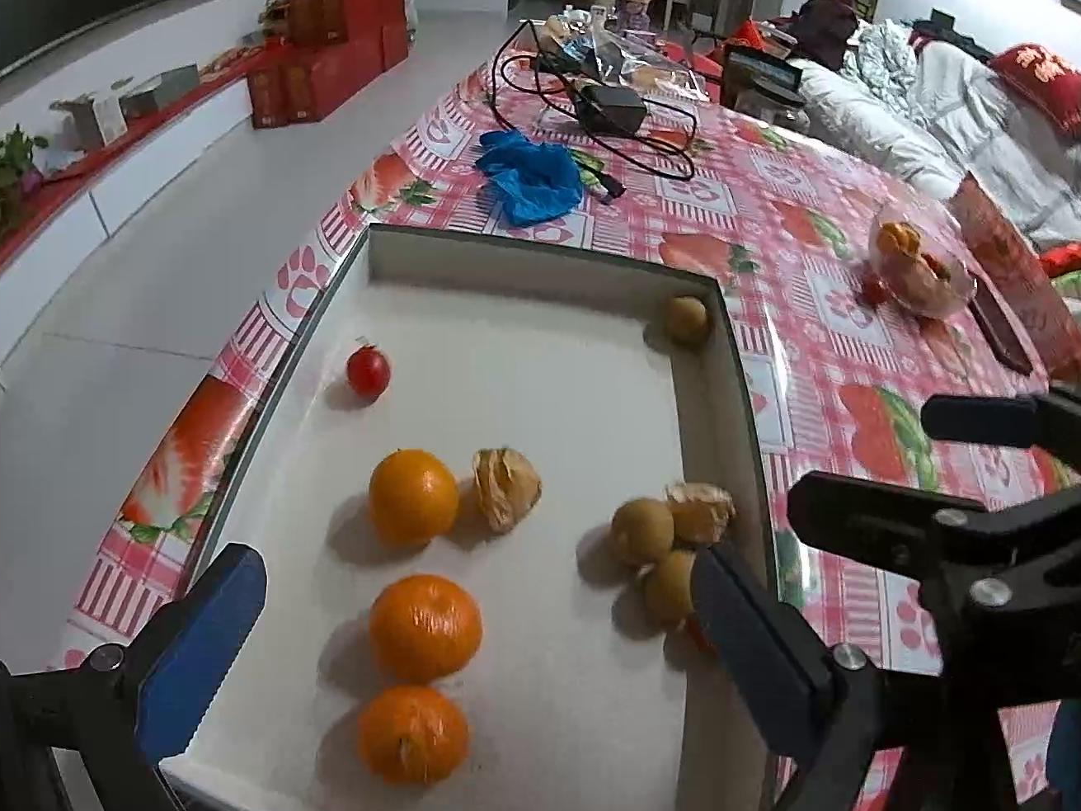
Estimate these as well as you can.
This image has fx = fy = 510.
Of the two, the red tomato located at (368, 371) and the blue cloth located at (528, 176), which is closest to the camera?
The red tomato

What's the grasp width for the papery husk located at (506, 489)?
Roughly 27 millimeters

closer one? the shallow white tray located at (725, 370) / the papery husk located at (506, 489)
The papery husk

